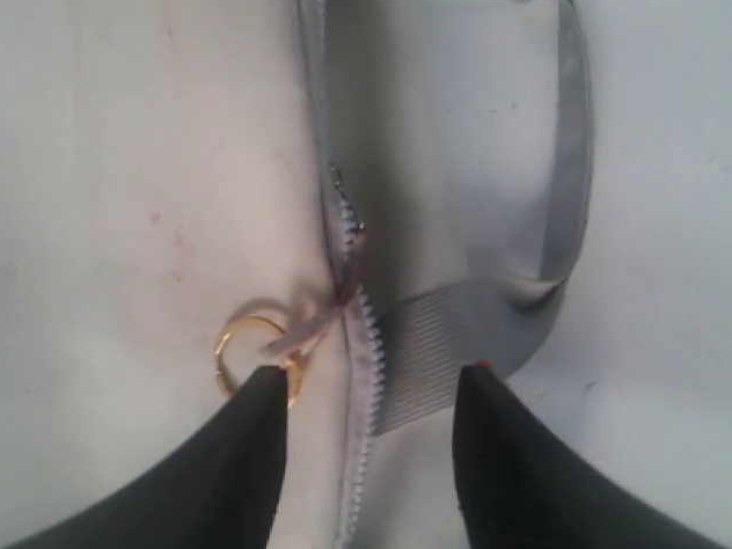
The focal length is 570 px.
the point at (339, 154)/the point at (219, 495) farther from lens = the point at (339, 154)
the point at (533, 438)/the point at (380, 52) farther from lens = the point at (380, 52)
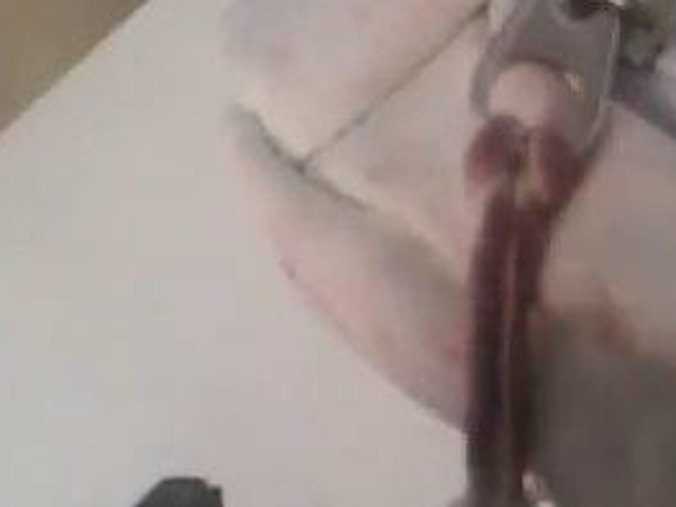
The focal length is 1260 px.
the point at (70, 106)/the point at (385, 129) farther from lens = the point at (70, 106)
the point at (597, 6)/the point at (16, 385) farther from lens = the point at (16, 385)
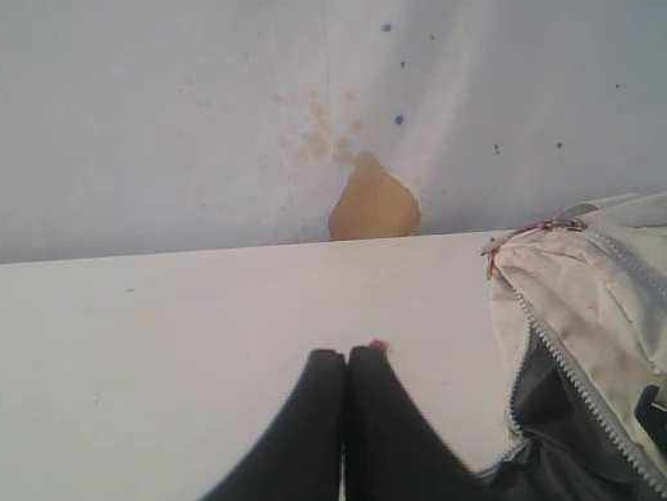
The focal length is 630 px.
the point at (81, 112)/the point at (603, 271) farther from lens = the point at (81, 112)
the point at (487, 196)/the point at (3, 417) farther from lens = the point at (487, 196)
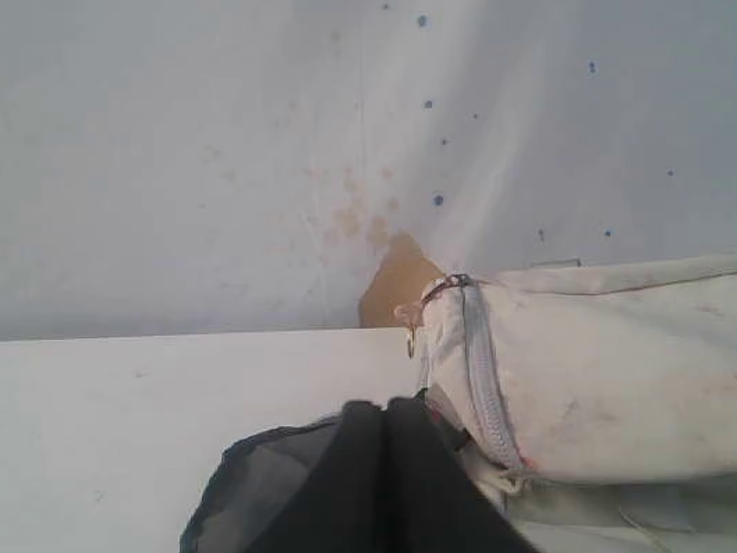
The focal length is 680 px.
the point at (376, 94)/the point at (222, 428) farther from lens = the point at (376, 94)
